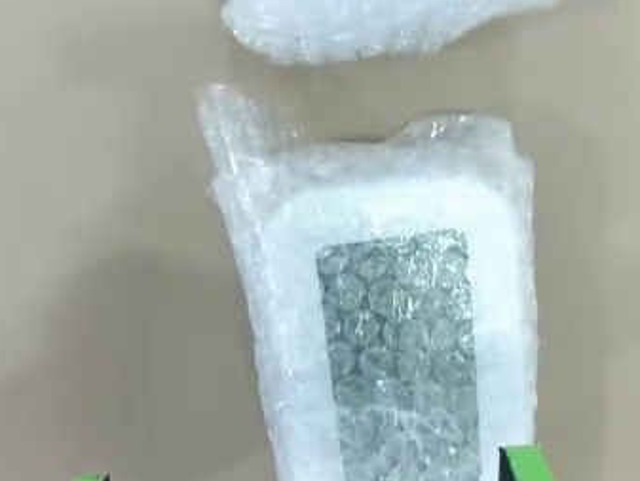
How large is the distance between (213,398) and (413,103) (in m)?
0.124

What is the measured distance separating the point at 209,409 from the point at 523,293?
0.120 m

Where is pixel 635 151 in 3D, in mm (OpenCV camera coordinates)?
(117, -34, 238)

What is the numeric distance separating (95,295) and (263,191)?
88 mm

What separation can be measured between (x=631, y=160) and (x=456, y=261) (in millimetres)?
103

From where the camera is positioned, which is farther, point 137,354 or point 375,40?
point 137,354

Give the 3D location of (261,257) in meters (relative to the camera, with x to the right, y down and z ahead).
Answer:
(-0.015, 0.004, 0.179)

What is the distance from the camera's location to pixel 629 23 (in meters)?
0.230

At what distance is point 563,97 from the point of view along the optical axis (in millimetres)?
233

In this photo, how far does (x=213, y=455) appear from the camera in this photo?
0.243 metres

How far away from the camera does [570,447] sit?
0.253m

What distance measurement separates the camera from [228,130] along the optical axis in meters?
0.226

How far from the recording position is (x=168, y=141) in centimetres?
22.6

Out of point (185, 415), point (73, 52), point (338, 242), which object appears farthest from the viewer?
point (185, 415)

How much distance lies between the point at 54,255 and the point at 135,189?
0.124 feet

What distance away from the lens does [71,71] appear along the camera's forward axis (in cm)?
22.1

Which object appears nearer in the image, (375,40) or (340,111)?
(375,40)

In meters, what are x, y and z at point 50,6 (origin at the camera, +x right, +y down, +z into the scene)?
(-0.092, -0.082, 0.217)

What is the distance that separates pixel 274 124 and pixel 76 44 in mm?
73

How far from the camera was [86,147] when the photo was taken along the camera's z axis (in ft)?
0.737

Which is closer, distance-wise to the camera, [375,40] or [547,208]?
[375,40]

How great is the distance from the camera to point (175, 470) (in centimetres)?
24.3

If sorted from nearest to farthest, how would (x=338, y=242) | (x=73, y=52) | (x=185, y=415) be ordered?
(x=338, y=242) → (x=73, y=52) → (x=185, y=415)
